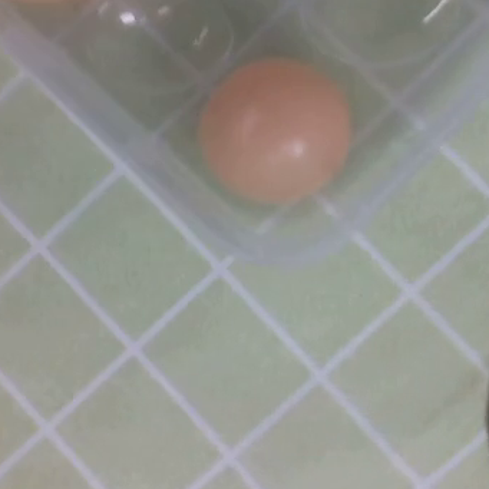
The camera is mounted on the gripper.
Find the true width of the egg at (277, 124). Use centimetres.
Something like 4.4 cm.
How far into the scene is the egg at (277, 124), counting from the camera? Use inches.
9.8 in from the camera.
